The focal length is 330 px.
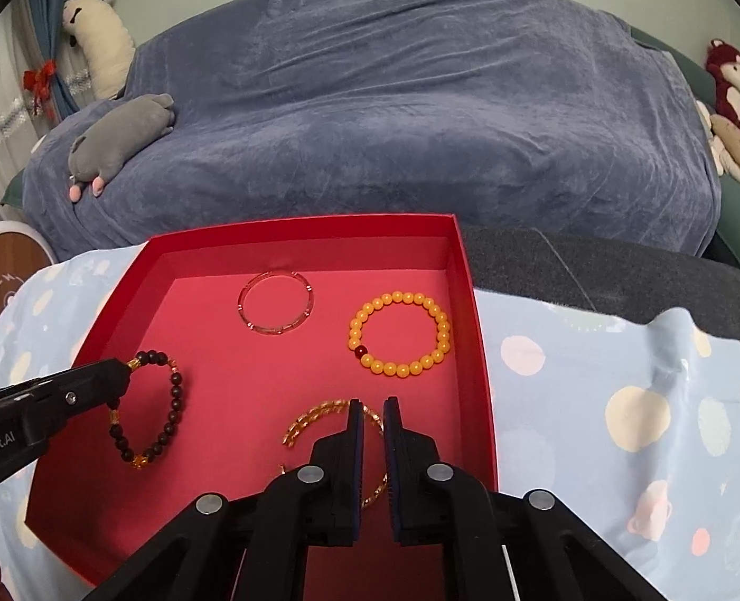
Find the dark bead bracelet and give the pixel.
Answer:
(158,406)

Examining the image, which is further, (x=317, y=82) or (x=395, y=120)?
(x=317, y=82)

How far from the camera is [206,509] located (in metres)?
0.058

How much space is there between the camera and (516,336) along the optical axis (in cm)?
19.3

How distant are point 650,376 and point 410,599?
0.646 ft

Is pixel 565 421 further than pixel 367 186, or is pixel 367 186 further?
pixel 367 186

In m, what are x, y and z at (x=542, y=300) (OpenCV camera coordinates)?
(0.123, -0.002, 0.212)

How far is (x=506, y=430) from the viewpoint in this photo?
0.500 ft

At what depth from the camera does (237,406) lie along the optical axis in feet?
0.569

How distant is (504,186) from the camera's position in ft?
2.039

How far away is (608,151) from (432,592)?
2.813 ft

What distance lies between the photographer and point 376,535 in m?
0.121

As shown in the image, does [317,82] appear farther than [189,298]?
Yes

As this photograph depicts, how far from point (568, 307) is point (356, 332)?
15.3cm

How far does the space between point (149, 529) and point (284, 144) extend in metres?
0.697

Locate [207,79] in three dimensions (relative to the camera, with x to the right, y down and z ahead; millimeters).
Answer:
(-595, -836, 900)

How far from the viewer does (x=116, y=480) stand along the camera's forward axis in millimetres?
136

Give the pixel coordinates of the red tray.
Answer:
(468,290)

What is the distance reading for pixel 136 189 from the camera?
67.5 cm
